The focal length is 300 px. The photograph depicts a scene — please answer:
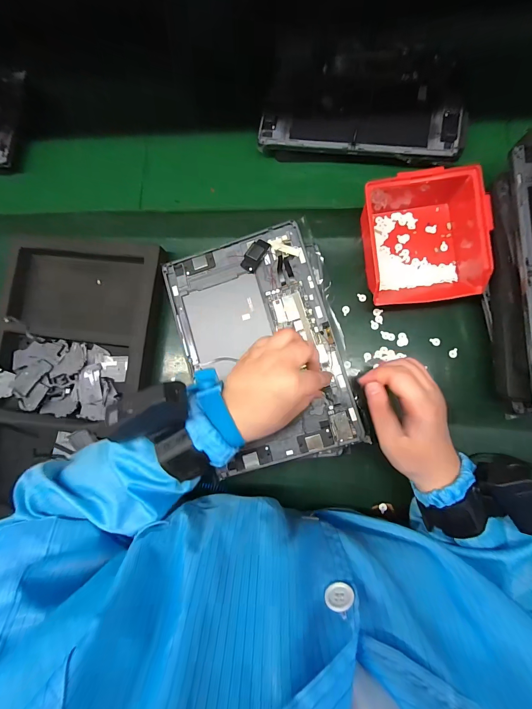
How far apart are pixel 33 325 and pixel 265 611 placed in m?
0.438

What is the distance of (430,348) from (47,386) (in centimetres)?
49.2

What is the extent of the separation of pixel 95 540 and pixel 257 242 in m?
0.325

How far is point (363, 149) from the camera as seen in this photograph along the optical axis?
387 mm

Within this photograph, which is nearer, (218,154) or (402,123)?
(402,123)

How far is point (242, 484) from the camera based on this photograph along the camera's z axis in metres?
0.360

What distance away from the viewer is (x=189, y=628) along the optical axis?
0.541 feet

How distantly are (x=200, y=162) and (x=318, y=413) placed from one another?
15.46 inches

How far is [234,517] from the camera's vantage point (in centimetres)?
24.8

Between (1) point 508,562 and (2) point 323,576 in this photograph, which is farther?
(1) point 508,562

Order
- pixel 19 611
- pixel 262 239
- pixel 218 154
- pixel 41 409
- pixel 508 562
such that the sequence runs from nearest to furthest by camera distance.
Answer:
pixel 19 611 < pixel 508 562 < pixel 262 239 < pixel 41 409 < pixel 218 154

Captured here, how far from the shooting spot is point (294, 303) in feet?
1.123

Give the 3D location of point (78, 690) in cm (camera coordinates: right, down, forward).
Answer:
(-8.1, 14.7, 13.2)

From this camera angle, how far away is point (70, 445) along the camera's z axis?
0.377 metres

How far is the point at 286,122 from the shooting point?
1.341 feet

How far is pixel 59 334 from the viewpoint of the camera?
418mm

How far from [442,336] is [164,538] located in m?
0.362

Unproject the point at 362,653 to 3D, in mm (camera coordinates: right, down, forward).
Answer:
(56, 174, 172)

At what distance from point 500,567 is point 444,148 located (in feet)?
1.489

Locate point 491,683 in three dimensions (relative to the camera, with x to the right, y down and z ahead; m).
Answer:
(0.133, 0.194, 0.172)

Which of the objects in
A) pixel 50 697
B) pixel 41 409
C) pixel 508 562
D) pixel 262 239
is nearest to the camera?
pixel 50 697

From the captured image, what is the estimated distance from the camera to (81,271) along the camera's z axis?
1.398 ft

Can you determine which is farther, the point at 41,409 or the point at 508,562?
the point at 41,409
